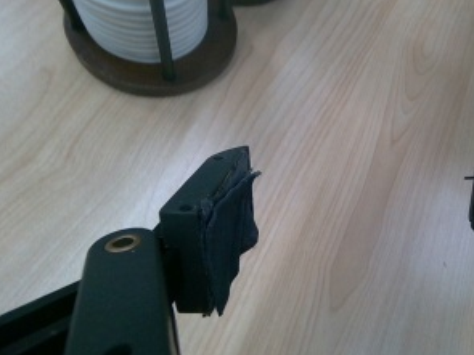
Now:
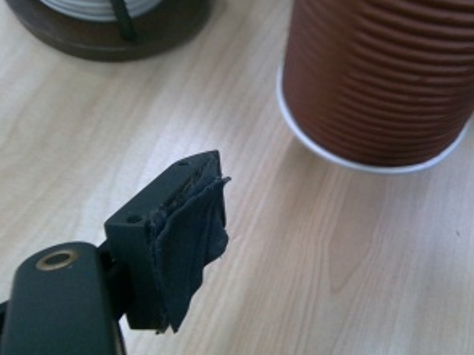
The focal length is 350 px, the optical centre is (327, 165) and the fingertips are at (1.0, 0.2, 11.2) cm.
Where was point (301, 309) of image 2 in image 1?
[303, 324]
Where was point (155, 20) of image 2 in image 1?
[191, 62]
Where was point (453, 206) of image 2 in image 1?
[443, 239]
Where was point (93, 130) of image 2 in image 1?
[135, 157]
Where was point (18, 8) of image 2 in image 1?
[78, 49]
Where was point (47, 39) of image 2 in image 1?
[100, 75]
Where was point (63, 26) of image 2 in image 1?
[115, 66]
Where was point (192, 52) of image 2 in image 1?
[221, 90]
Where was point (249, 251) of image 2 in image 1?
[261, 271]
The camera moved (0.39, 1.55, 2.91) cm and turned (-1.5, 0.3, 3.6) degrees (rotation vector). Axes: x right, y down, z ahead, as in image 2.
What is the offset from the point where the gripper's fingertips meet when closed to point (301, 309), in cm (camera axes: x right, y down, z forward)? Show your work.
In image 1: (303, 324)
Lens distortion: small
With the camera's turn undone = (303, 324) rotated by (1.5, -0.3, -3.6) degrees = (311, 314)
Shift in x = 311 - 301 = 10 px
Pixels from centre = 311 - 327 = -16 px
Depth = (focal length * move right - pixels from centre * move ahead) / shift = (350 * 0.39 - (-16) * 2.91) / 10 = (136.5 - (-46.56)) / 10 = 183.06 / 10 = 18.3 cm
Right of the camera = (x - centre x) * depth / focal length = (301 - 327) * 18.3 / 350 = -1.4 cm
Down from the camera = (y - centre y) * depth / focal length = (309 - 165) * 18.3 / 350 = 7.5 cm
Offset = (right, down, depth) - fingertips = (-1.4, 7.5, 18.3) - (1.0, 0.2, 11.2) = (-2.4, 7.3, 7.1) cm
Between the fingers? no
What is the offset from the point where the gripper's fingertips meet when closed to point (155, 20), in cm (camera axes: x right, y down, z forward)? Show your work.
In image 1: (191, 62)
Lens distortion: small
With the camera's turn undone = (191, 62) rotated by (1.5, -0.3, -3.6) degrees = (181, 61)
Shift in y = 61 - 20 = 41 px
Pixels from centre = 61 - 165 = -104 px
Depth = (focal length * move down - pixels from centre * move ahead) / shift = (350 * 1.55 - (-104) * 2.91) / 41 = (542.5 - (-302.64)) / 41 = 845.14 / 41 = 20.6 cm
Right of the camera ~ -10.3 cm
Down from the camera ~ -8.7 cm
Offset = (right, down, depth) - fingertips = (-10.3, -8.7, 20.6) - (1.0, 0.2, 11.2) = (-11.3, -8.9, 9.4) cm
Between the fingers? no
